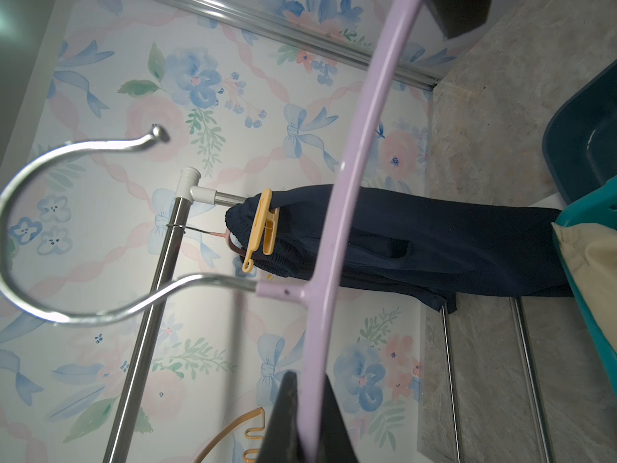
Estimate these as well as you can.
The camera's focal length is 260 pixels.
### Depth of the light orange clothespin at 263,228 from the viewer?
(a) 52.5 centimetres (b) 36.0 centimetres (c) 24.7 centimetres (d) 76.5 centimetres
(c) 24.7 centimetres

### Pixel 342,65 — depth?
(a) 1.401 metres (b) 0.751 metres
(b) 0.751 metres

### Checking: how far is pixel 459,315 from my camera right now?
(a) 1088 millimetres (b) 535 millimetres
(b) 535 millimetres

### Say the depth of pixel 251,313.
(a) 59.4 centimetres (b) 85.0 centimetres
(a) 59.4 centimetres

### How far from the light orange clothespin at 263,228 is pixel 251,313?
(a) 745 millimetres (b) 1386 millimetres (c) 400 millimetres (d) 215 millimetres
(c) 400 millimetres

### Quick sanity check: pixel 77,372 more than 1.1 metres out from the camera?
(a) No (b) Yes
(a) No

